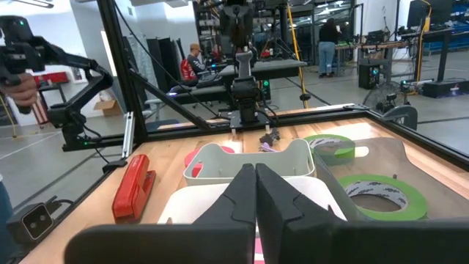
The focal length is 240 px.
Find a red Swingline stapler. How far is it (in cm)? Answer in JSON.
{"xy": [130, 198], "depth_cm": 39.1}
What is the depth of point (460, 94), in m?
3.501
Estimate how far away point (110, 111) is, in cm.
465.7
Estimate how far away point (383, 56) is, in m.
4.391
